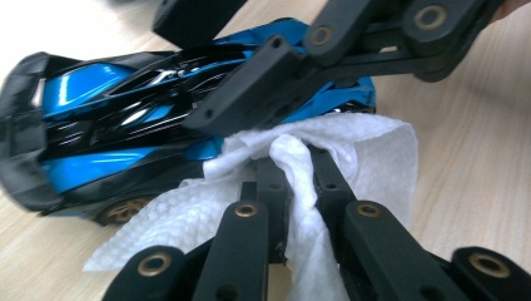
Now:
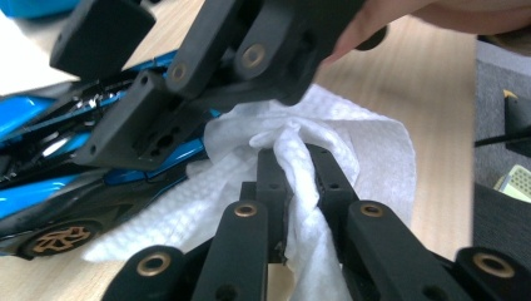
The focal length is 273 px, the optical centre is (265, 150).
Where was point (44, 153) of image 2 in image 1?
[125, 122]
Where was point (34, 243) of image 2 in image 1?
[114, 210]
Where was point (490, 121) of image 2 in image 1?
out of view
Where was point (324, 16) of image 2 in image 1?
out of view
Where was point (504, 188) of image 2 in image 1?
out of view
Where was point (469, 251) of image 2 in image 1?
on the gripper
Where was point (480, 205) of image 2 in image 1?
out of view
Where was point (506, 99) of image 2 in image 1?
out of view
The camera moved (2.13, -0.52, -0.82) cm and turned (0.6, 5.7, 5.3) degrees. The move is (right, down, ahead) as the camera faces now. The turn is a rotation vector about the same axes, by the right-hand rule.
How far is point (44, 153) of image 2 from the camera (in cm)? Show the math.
Same point in image 1: (125, 122)
Lens distortion: small
Corrected for the turn = (125, 122) rotated by (-0.6, -5.7, -5.3) degrees = (87, 138)
Disparity in x = 87 - 44 = 43 px
Pixels from centre = 87 - 265 = -178 px
Depth = (focal length × move right - pixels from centre × move ahead) / disparity = (273 × 2.13 - (-178) × (-0.82)) / 43 = (581.49 - 145.96) / 43 = 435.53 / 43 = 10.1 cm
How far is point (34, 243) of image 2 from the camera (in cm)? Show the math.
Same point in image 1: (114, 210)
Lens distortion: small
Corrected for the turn = (114, 210) rotated by (-0.6, -5.7, -5.3) degrees = (83, 233)
Disparity in x = 83 - 34 = 49 px
Pixels from centre = 83 - 265 = -182 px
Depth = (focal length × move right - pixels from centre × move ahead) / disparity = (273 × 2.13 - (-182) × (-0.82)) / 49 = (581.49 - 149.24) / 49 = 432.25 / 49 = 8.8 cm
